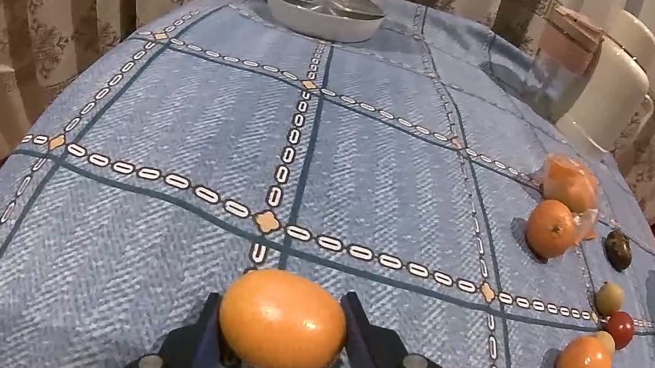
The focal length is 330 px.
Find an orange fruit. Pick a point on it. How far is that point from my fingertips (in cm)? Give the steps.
Where the fingertips would meet: at (281, 302), depth ≈ 13.1 cm
Orange fruit: at (281, 323), depth ≈ 9.5 cm
Ahead = object depth - fingertip depth = 9.5 - 13.1 = -3.6 cm
Right of the fingertips ≈ 0.0 cm
Down from the fingertips ≈ -0.3 cm
Straight-line distance = sqrt(ahead^2 + right^2 + down^2) = sqrt((-3.6)^2 + 0.0^2 + (-0.3)^2) = 3.6 cm
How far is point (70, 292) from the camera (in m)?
0.107
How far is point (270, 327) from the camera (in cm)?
9.5
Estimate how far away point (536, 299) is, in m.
0.156
